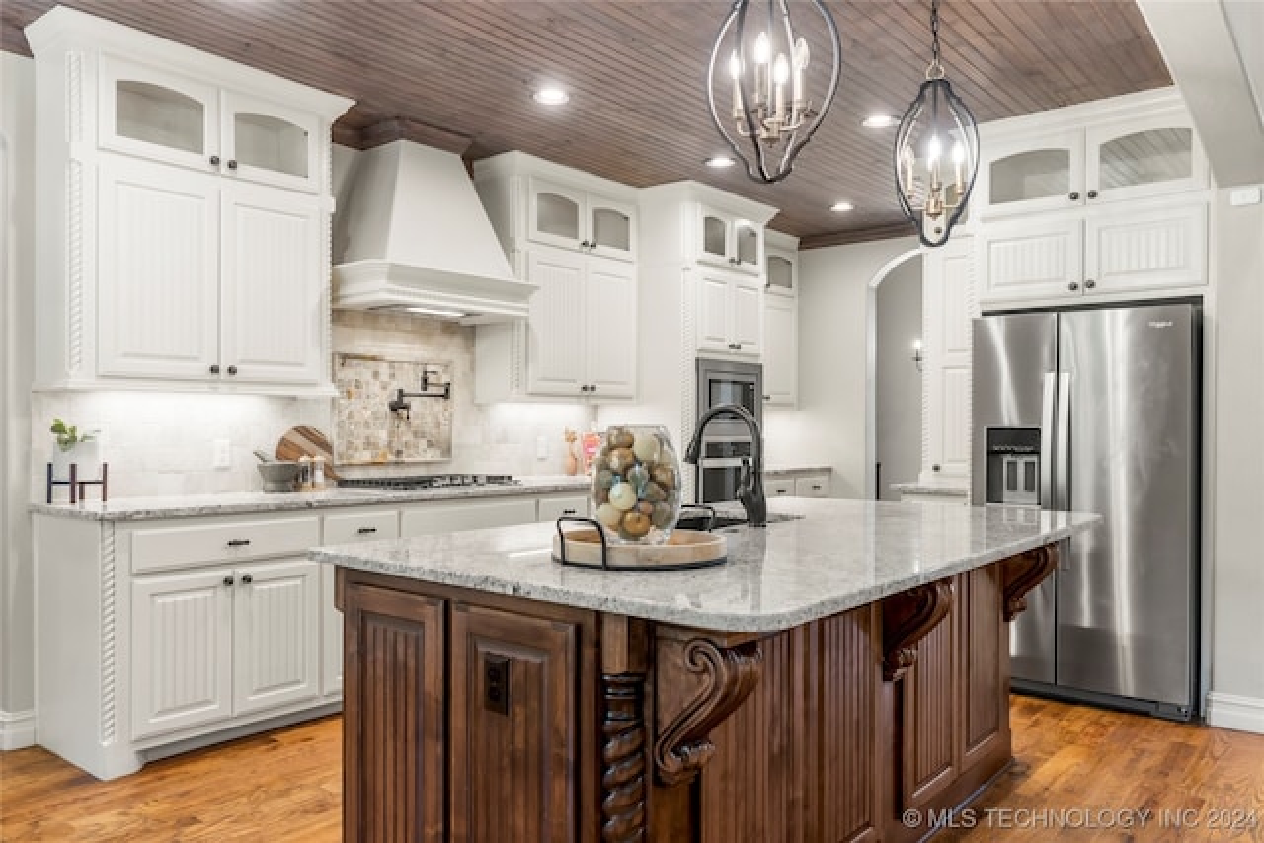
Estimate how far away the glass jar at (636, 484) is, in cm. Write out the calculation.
Endpoints: (636, 425), (636, 542)
Real size ≈ 24.7 cm
Size in the image = 542 − 425 = 117 px
Focal length ≈ 970 px
Depth = focal length × real size ÷ size in the image = 970 × 24.7 ÷ 117 = 204.8 cm
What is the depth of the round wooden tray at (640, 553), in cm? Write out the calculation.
Endpoints: (552, 543), (727, 555)
Real size ≈ 37.1 cm
Size in the image = √((727 − 552)² + (555 − 543)²) = 175 px
Depth = focal length × real size ÷ size in the image = 970 × 37.1 ÷ 175 = 205.6 cm
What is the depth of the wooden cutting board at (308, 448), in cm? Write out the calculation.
Endpoints: (274, 451), (339, 475)
Real size ≈ 31.6 cm
Size in the image = √((339 − 274)² + (475 − 451)²) = 69 px
Depth = focal length × real size ÷ size in the image = 970 × 31.6 ÷ 69 = 444.2 cm
